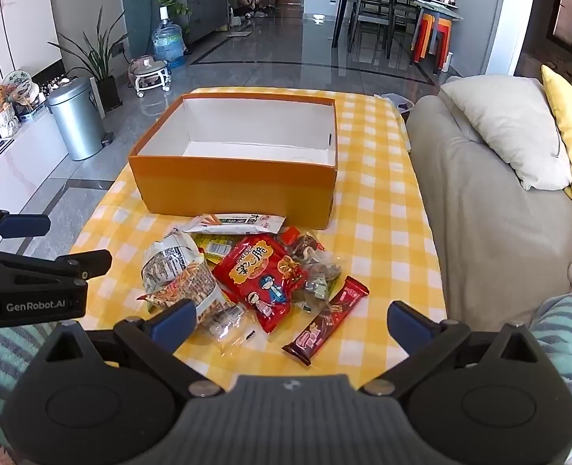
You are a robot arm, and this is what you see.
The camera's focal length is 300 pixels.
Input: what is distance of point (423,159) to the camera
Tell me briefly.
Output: The estimated depth of point (423,159) from the camera is 770 mm.
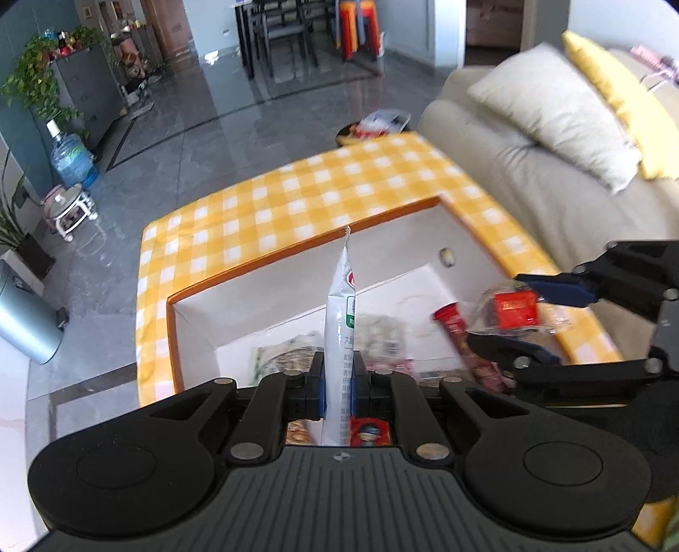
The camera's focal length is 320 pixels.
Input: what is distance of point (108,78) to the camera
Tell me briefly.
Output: The estimated depth of point (108,78) from the camera is 1955 mm.
